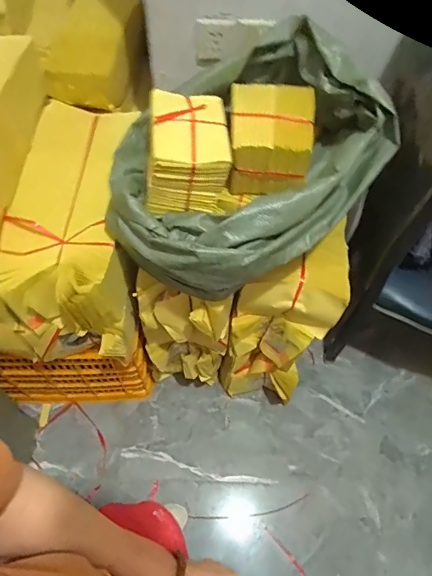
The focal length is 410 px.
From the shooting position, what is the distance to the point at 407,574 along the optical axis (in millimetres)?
1187

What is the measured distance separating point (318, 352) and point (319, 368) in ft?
0.190

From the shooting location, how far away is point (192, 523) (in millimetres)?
1256

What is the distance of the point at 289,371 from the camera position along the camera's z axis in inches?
50.94

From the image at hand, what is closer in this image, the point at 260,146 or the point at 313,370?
the point at 260,146

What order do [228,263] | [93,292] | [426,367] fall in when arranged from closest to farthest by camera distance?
[228,263], [93,292], [426,367]

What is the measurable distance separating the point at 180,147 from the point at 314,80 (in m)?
0.302

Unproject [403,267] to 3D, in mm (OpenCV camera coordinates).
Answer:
(507, -56, 1098)

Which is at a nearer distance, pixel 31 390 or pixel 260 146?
pixel 260 146

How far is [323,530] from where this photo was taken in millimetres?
1244

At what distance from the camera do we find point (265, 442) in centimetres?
136.5

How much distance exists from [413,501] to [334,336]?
56.3 cm

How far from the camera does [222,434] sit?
1.372 meters

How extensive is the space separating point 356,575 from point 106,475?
32.00 inches

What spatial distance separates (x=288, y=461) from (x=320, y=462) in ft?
0.338

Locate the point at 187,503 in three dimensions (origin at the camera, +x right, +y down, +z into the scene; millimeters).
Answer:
(-90, 676, 1275)

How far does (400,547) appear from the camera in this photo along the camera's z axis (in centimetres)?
122.4

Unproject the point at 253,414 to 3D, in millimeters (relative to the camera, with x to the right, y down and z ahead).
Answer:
(129, 434, 1396)

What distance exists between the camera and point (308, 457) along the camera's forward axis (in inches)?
51.97

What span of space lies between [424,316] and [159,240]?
0.818m

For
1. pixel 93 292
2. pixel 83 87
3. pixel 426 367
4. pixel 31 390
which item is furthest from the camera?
pixel 426 367

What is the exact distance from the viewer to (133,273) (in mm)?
900
